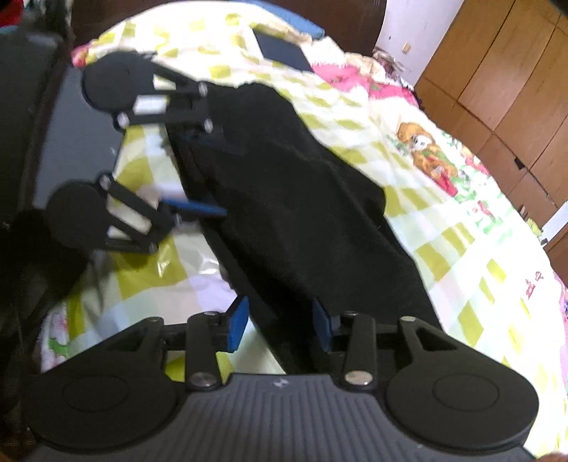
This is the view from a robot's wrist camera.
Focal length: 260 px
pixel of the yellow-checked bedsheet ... (461, 256)
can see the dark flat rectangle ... yes
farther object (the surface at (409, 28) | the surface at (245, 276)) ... the surface at (409, 28)
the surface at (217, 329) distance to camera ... 92 mm
